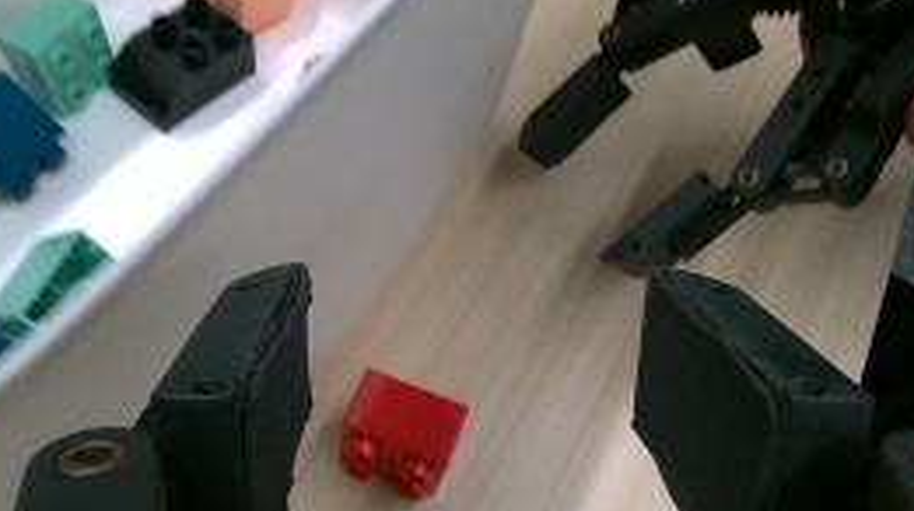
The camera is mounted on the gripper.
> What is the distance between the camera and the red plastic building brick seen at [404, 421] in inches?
8.3 inches.
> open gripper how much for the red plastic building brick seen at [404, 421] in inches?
1.2 inches.
